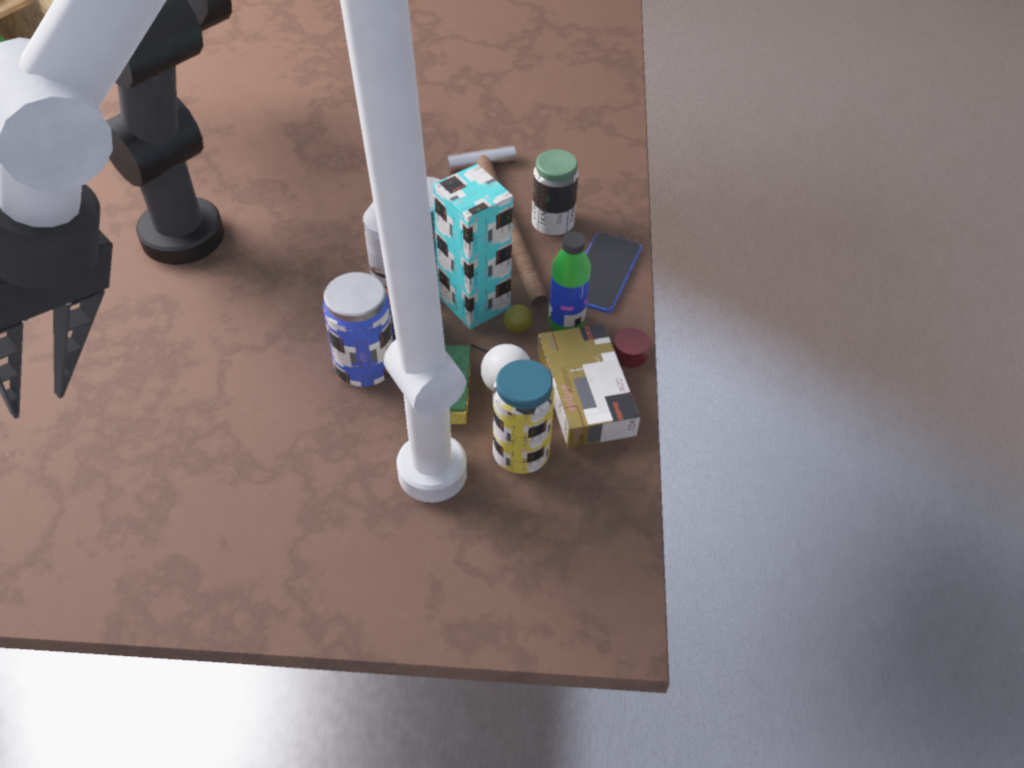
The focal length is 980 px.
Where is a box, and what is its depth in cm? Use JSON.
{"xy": [473, 244], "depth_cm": 124.8}
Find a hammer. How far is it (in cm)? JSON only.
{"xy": [518, 241], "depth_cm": 144.4}
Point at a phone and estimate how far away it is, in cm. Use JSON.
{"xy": [609, 269], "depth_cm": 143.5}
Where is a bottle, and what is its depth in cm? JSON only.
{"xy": [569, 284], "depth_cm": 128.9}
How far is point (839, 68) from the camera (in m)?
3.34
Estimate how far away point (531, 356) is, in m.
1.34
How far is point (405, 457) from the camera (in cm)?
118.6
